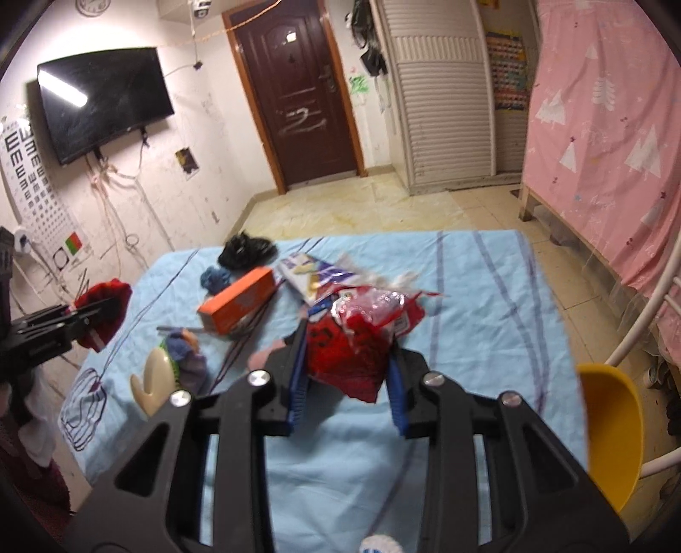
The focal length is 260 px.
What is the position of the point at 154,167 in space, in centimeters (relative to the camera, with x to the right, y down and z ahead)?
(-112.0, -59.0, 115.4)

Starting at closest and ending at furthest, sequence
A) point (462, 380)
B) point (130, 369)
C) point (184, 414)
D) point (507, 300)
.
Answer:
point (184, 414), point (462, 380), point (507, 300), point (130, 369)

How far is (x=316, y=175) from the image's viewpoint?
2510 mm

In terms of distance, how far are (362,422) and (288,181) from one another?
8.722ft

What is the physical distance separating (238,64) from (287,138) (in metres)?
0.93

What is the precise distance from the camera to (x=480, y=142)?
1.65m

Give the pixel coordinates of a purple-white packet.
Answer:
(313,272)

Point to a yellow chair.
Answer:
(613,430)

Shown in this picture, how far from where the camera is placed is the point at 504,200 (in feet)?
5.47

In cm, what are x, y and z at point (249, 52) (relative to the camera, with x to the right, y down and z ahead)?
(-87.0, -197.0, 165.6)

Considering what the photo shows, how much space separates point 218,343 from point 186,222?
1573 millimetres

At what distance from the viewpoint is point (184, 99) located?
1408mm

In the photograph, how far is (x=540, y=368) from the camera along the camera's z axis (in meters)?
0.14

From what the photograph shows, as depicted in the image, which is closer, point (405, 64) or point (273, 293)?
point (273, 293)

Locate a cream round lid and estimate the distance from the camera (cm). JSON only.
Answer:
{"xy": [155, 378], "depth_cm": 16.6}

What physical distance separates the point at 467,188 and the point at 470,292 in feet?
6.60

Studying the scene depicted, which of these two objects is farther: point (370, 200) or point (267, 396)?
point (370, 200)

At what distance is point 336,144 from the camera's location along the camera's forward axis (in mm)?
2310

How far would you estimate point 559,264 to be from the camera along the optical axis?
43.07 inches

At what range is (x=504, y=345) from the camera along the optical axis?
0.17 m

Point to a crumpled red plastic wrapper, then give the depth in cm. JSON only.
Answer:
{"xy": [362, 335], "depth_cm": 9.5}
